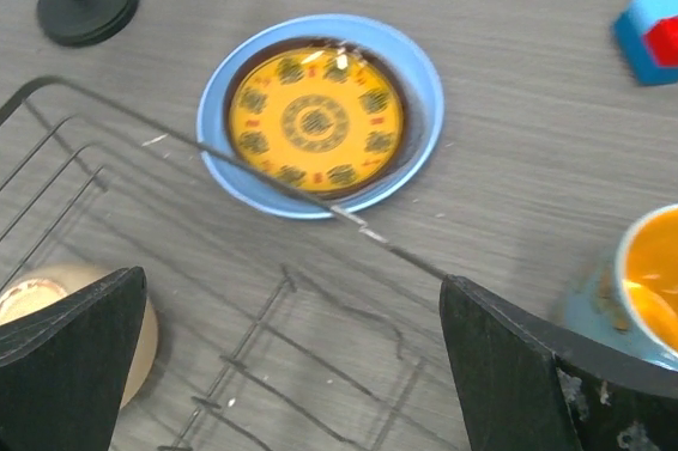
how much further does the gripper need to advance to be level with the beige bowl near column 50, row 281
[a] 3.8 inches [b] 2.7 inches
[a]
